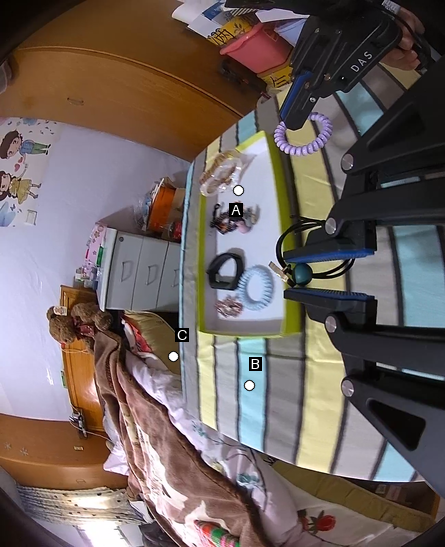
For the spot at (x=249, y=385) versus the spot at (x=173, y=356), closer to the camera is the spot at (x=249, y=385).
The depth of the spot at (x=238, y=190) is 12.6 inches.
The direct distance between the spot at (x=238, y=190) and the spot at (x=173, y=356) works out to 27.4 inches.
